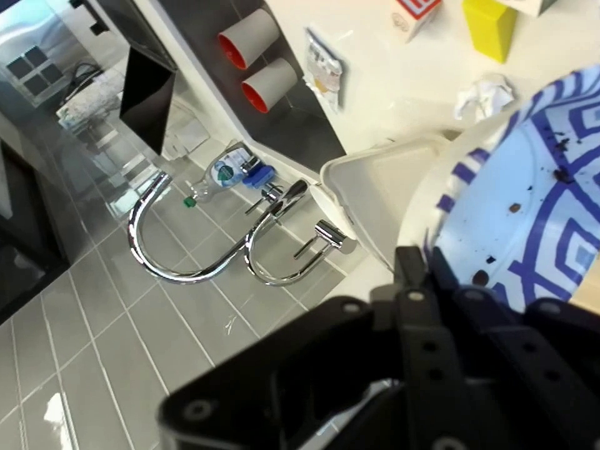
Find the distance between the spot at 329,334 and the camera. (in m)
0.107 metres
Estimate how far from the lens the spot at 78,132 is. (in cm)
229.8 centimetres
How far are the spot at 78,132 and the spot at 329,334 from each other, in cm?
248.3 centimetres
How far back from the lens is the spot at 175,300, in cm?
114.3 centimetres
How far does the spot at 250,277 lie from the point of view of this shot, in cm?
106.0 centimetres
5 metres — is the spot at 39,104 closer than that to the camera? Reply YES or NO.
YES
